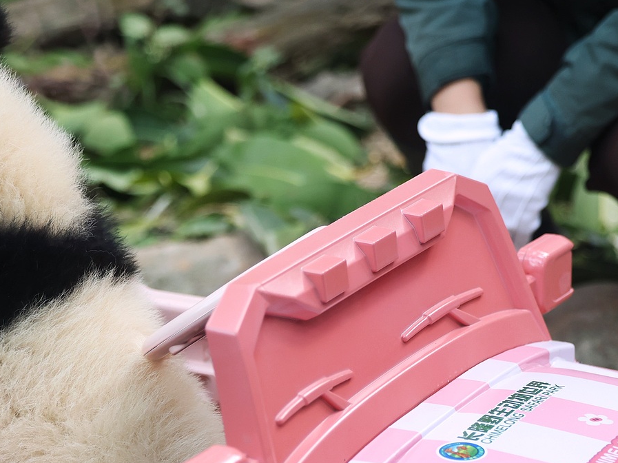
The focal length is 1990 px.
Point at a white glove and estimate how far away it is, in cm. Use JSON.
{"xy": [517, 181], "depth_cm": 231.5}
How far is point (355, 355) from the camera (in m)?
1.754
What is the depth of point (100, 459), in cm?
179.5
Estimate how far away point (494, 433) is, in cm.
172.8
